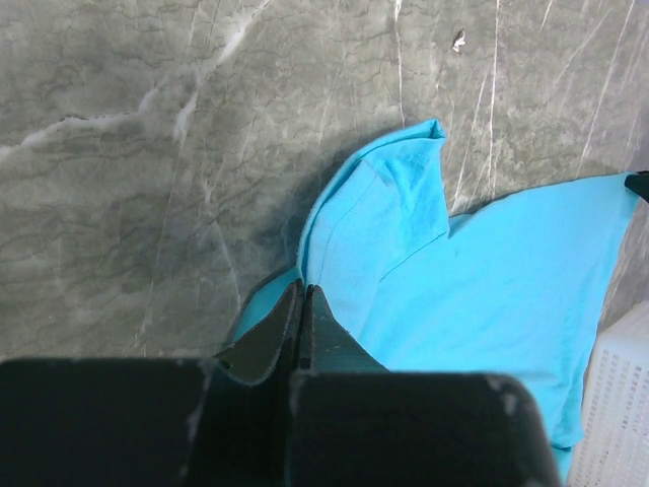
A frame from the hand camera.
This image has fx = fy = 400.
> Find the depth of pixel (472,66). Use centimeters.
Pixel (472,66) sits about 27.2 centimeters away.
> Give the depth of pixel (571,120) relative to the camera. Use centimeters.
Looks like 37.7 centimeters.
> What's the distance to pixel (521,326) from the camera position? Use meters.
0.394 meters, roughly.
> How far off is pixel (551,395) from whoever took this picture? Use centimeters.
46.7 centimeters, roughly.
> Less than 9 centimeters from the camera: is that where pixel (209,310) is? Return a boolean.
false
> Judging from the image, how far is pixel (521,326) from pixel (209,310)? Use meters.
Close to 0.326 meters.
